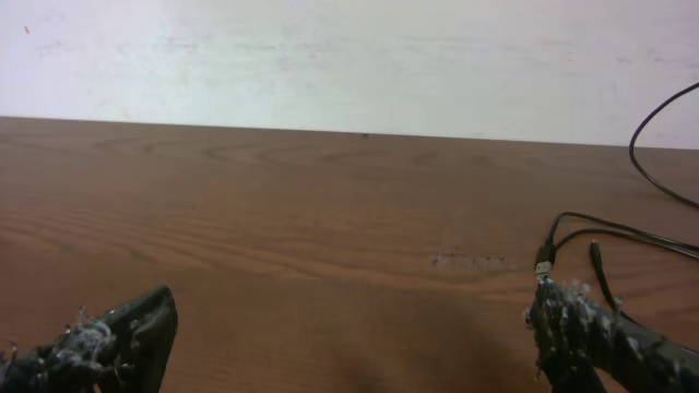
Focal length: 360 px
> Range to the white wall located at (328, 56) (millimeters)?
567 millimeters
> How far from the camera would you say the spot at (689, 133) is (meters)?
0.539 meters
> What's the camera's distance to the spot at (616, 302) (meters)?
0.301 meters
